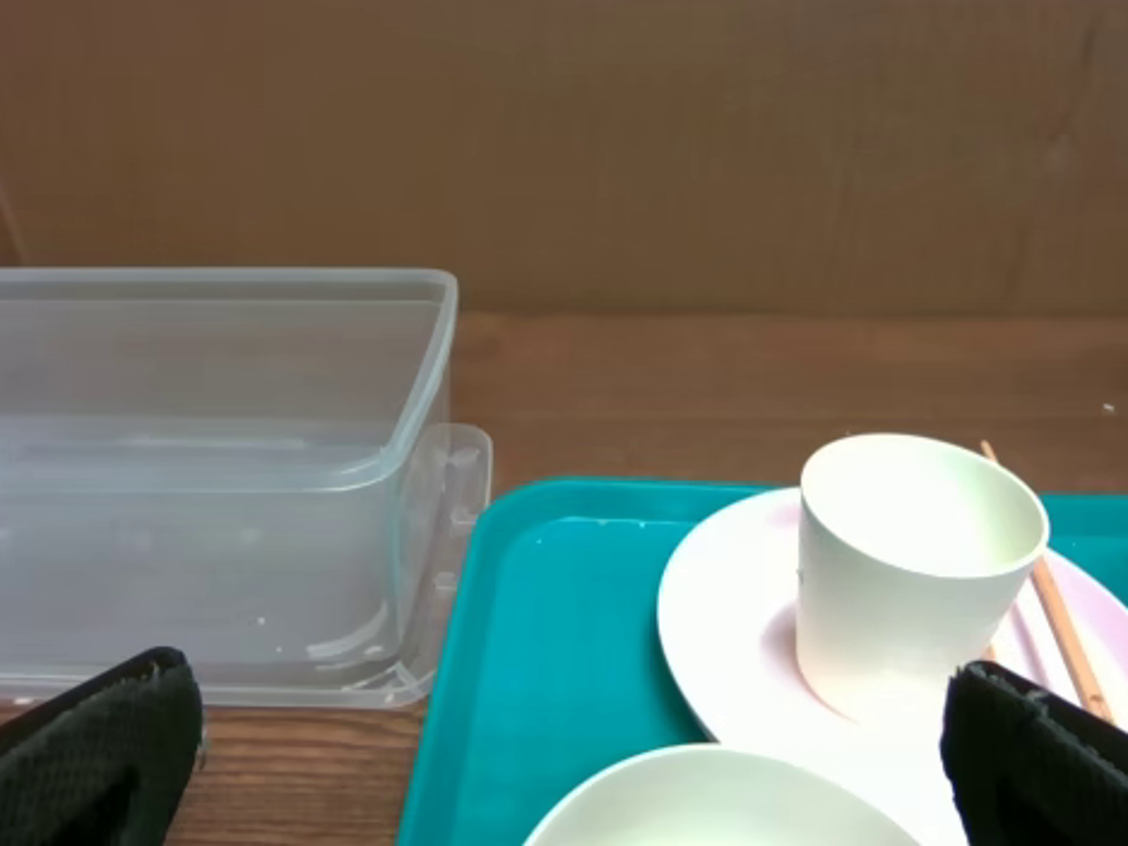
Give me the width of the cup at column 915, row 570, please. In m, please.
0.066 metres
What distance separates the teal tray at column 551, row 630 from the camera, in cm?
32.5 centimetres
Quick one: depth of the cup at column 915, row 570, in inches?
8.9 inches
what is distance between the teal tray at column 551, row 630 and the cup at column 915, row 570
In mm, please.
153 millimetres
